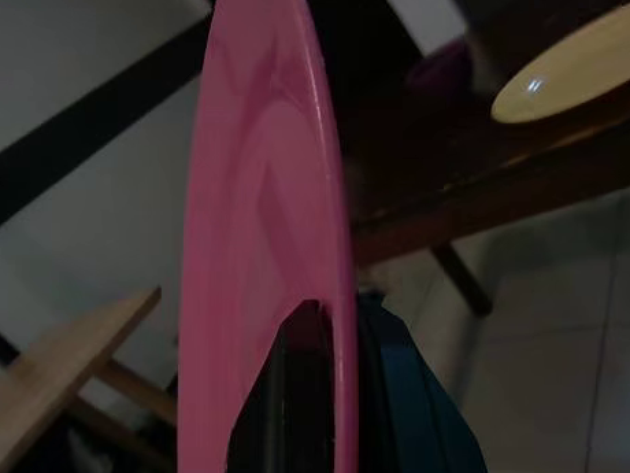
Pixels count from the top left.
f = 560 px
Figure out the depth difference between pixel (604,379) and the closer plate near (265,276)
Report lengths in inches. Digits only. 34.2
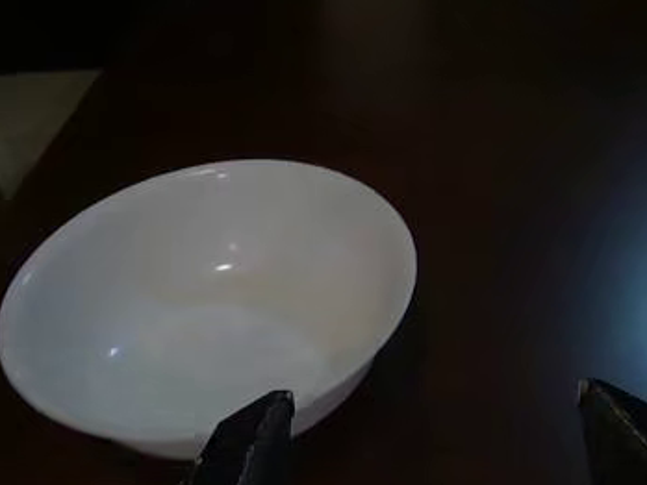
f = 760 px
Figure out the depth difference between pixel (431,113) and the closer pixel (112,276)
Report lengths in inches. Digits only. 5.1
